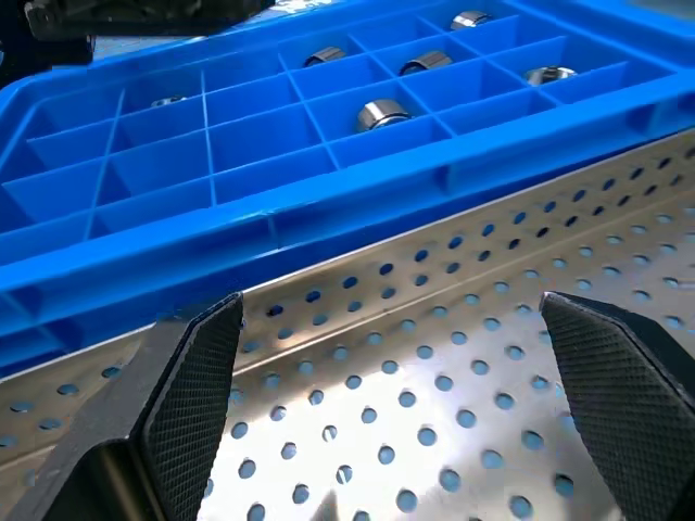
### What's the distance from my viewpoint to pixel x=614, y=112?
16.9 centimetres

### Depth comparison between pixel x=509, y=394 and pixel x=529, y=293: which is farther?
Pixel x=529, y=293

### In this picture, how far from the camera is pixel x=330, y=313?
17.1 centimetres

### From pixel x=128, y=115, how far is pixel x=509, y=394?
25.2 centimetres

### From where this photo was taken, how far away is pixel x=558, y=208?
18.2 centimetres

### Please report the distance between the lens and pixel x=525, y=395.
15.2 centimetres

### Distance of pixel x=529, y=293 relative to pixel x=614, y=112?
8.0 centimetres

